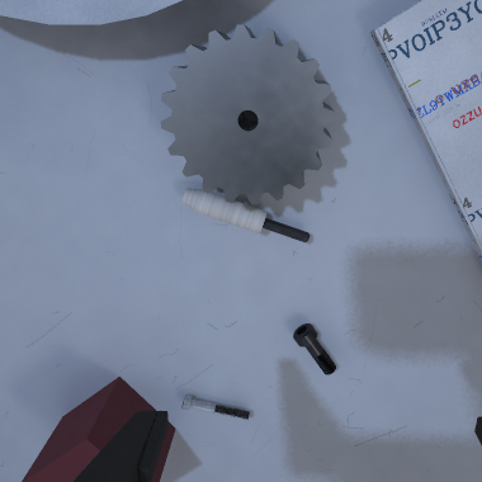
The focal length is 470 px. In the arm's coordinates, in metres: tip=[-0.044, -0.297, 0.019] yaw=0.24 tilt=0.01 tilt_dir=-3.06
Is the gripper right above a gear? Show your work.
Gear: at (259, 90)
Spot straight below the gripper: (308, 261)
Error right in the picture: about -0.018 m
Error up in the picture: about 0.065 m
Picture right, in the arm's axes = (cos(yaw), sin(yaw)) = (cos(0.24), sin(0.24)) = (0.971, 0.238)
Picture up, in the arm's axes = (-sin(yaw), cos(yaw)) = (-0.238, 0.971)
Move = error right * picture right + error up * picture up = -0.018 * (0.971, 0.238) + 0.065 * (-0.238, 0.971) = (-0.033, 0.059) m
Goal = tip + move = (-0.044, -0.297) + (-0.033, 0.059) = (-0.077, -0.238) m
Distance to move = sqrt((-0.033)^2 + 0.059^2) = 0.068 m
Lined up (within 0.02 m)? 0.068 >= 0.02, so no
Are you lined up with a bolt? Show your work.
Bolt: at (313, 348)
Spot straight below the gripper: (308, 261)
Error right in the picture: about 0.004 m
Error up in the picture: about -0.035 m
Picture right, in the arm's axes = (cos(yaw), sin(yaw)) = (cos(0.24), sin(0.24)) = (0.971, 0.238)
Picture up, in the arm's axes = (-sin(yaw), cos(yaw)) = (-0.238, 0.971)
Move = error right * picture right + error up * picture up = 0.004 * (0.971, 0.238) + (-0.035) * (-0.238, 0.971) = (0.012, -0.033) m
Goal = tip + move = (-0.044, -0.297) + (0.012, -0.033) = (-0.032, -0.330) m
Distance to move = sqrt(0.012^2 + (-0.033)^2) = 0.035 m
Lined up (within 0.02 m)? 0.035 >= 0.02, so no
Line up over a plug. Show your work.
Plug: at (239, 213)
Spot straight below the gripper: (308, 261)
Error right in the picture: about -0.026 m
Error up in the picture: about 0.022 m
Picture right, in the arm's axes = (cos(yaw), sin(yaw)) = (cos(0.24), sin(0.24)) = (0.971, 0.238)
Picture up, in the arm's axes = (-sin(yaw), cos(yaw)) = (-0.238, 0.971)
Move = error right * picture right + error up * picture up = -0.026 * (0.971, 0.238) + 0.022 * (-0.238, 0.971) = (-0.030, 0.015) m
Goal = tip + move = (-0.044, -0.297) + (-0.030, 0.015) = (-0.074, -0.282) m
Distance to move = sqrt((-0.030)^2 + 0.015^2) = 0.034 m
Lined up before the move (within 0.02 m)? 0.034 >= 0.02, so no
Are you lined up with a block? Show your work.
Block: at (91, 434)
Spot straight below the gripper: (308, 261)
Error right in the picture: about -0.078 m
Error up in the picture: about -0.058 m
Picture right, in the arm's axes = (cos(yaw), sin(yaw)) = (cos(0.24), sin(0.24)) = (0.971, 0.238)
Picture up, in the arm's axes = (-sin(yaw), cos(yaw)) = (-0.238, 0.971)
Move = error right * picture right + error up * picture up = -0.078 * (0.971, 0.238) + (-0.058) * (-0.238, 0.971) = (-0.062, -0.075) m
Goal = tip + move = (-0.044, -0.297) + (-0.062, -0.075) = (-0.106, -0.372) m
Distance to move = sqrt((-0.062)^2 + (-0.075)^2) = 0.097 m
Lined up (within 0.02 m)? 0.097 >= 0.02, so no
